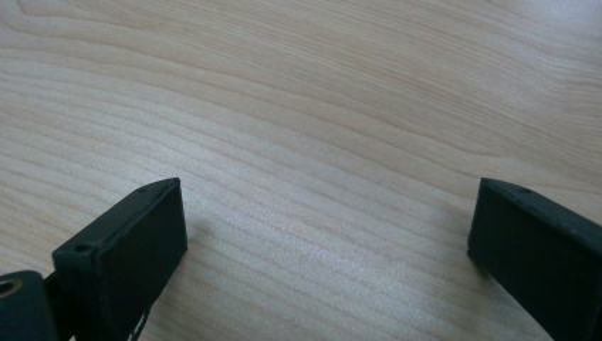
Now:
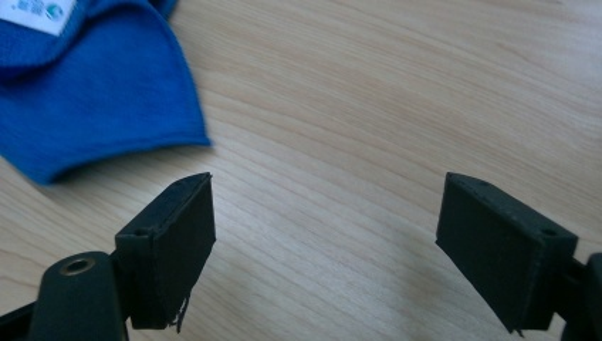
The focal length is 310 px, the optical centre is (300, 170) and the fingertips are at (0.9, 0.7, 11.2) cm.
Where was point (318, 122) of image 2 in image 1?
[264, 80]
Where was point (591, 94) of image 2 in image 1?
[556, 34]
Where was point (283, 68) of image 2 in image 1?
[222, 22]
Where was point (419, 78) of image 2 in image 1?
[376, 26]
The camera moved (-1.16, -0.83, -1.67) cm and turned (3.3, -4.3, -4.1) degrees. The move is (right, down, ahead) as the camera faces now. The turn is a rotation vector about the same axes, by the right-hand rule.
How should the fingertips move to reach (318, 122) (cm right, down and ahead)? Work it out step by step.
Same point in image 1: (264, 80)
Lens distortion: small
With the camera's turn undone = (264, 80) rotated by (-3.3, 4.3, 4.1) degrees = (294, 98)
Disparity in x = 294 - 318 = -24 px
Pixels from centre = 294 - 300 = -6 px
Depth = (focal length * move right - pixels from centre * move ahead) / disparity = (310 * (-1.16) - (-6) * (-1.67)) / (-24) = (-359.6 - 10.02) / (-24) = -369.62 / (-24) = 15.4 cm
Right of the camera = (x - centre x) * depth / focal length = (318 - 300) * 15.4 / 310 = 0.9 cm
Down from the camera = (y - centre y) * depth / focal length = (122 - 170) * 15.4 / 310 = -2.4 cm
From the fingertips = (right, down, depth) - fingertips = (0.9, -2.4, 15.4) - (0.9, 0.7, 11.2) = (0.0, -3.1, 4.2) cm
Is that point where the fingertips would close? no
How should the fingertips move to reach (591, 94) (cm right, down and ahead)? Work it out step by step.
Same point in image 1: (556, 34)
Lens distortion: small
With the camera's turn undone = (556, 34) rotated by (-3.3, 4.3, 4.1) degrees = (600, 66)
Disparity in y = 66 - 94 = -28 px
Pixels from centre = 66 - 170 = -104 px
Depth = (focal length * move down - pixels from centre * move ahead) / disparity = (310 * (-0.83) - (-104) * (-1.67)) / (-28) = (-257.3 - 173.68) / (-28) = -430.98 / (-28) = 15.4 cm
Right of the camera = (x - centre x) * depth / focal length = (591 - 300) * 15.4 / 310 = 14.5 cm
Down from the camera = (y - centre y) * depth / focal length = (94 - 170) * 15.4 / 310 = -3.8 cm
From the fingertips = (right, down, depth) - fingertips = (14.5, -3.8, 15.4) - (0.9, 0.7, 11.2) = (13.6, -4.5, 4.2) cm
Is that point where the fingertips would close? no
